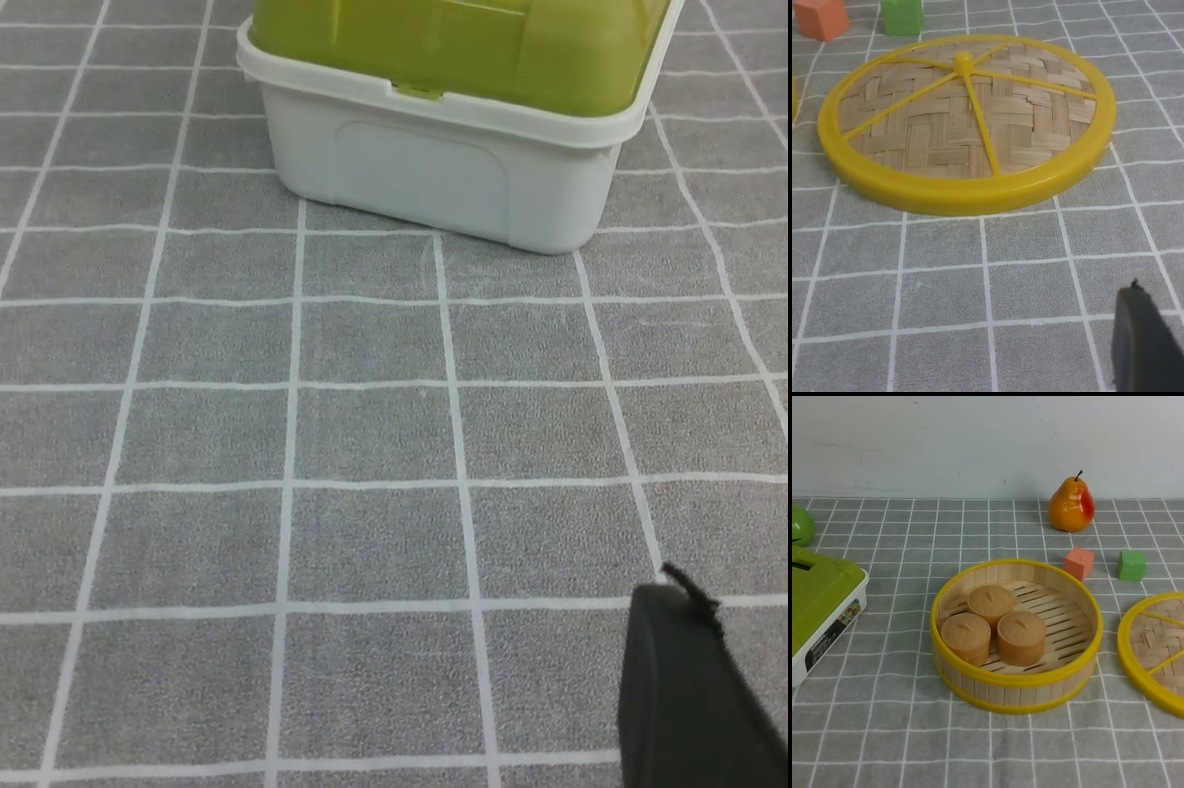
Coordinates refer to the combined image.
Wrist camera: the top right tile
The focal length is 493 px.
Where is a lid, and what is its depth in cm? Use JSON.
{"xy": [957, 124], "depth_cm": 33.8}
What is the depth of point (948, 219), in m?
0.312
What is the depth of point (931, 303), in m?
0.267
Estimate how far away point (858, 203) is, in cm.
32.7
